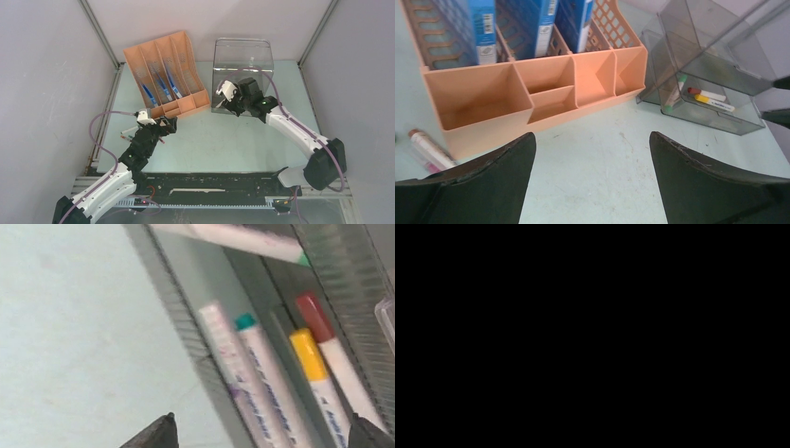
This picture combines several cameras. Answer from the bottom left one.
distance from the spot at column 335, row 361 to the green-tipped marker at column 222, row 232 is roughly 98 mm
Of the spot at column 134, row 412 and the green-tipped marker at column 222, row 232, the one in front from the camera's view is the green-tipped marker at column 222, row 232.
Weighing the teal-capped marker at column 280, row 404 against the spot at column 79, row 322 for camera distance, the nearer is the teal-capped marker at column 280, row 404.
